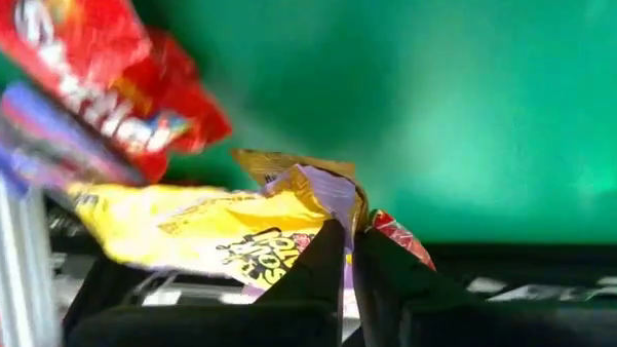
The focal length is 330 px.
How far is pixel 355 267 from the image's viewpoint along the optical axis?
92mm

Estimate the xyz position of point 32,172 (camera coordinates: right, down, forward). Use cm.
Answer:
(-13.5, 0.0, 16.6)

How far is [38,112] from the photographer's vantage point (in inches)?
5.03

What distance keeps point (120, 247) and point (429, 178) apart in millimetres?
159

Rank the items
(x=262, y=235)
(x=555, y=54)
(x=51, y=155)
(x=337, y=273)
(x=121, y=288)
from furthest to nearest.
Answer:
(x=121, y=288) > (x=51, y=155) > (x=262, y=235) > (x=555, y=54) > (x=337, y=273)

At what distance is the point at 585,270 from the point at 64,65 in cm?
23.4

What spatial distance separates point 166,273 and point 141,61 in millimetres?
179

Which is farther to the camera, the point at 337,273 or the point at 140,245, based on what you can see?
the point at 140,245

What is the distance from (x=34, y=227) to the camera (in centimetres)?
19.5

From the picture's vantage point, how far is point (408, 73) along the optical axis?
104 millimetres

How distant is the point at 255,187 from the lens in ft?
0.54

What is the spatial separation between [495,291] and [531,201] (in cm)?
5.8

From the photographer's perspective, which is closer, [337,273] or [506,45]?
[337,273]

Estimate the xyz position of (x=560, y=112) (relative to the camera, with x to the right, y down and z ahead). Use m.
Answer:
(0.082, -0.020, 0.105)

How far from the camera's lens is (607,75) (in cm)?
9.3

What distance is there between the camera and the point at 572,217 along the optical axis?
0.15 m

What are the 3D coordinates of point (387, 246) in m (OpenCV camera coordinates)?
(0.020, 0.018, 0.083)

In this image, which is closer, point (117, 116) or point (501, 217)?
point (117, 116)

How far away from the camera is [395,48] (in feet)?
0.32

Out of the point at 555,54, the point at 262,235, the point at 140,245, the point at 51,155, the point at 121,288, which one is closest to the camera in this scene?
the point at 555,54

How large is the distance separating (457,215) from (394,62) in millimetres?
92

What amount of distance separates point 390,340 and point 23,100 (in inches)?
5.80

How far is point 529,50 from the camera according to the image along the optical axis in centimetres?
9.1
